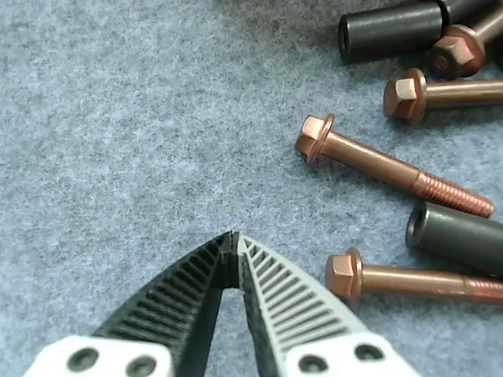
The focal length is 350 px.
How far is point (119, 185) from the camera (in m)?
0.140
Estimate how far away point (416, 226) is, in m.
0.120
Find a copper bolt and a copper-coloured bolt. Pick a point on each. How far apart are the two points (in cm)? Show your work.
Copper bolt: pixel (317, 139), depth: about 12.0 cm
Copper-coloured bolt: pixel (348, 276), depth: about 11.4 cm
Gap across the image: about 4.6 cm
Depth gap = 12.0 - 11.4 = 0.6 cm
Distance = sqrt(gap across the image^2 + depth gap^2) = sqrt(4.6^2 + 0.6^2) = 4.6 cm
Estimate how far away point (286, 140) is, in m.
0.136
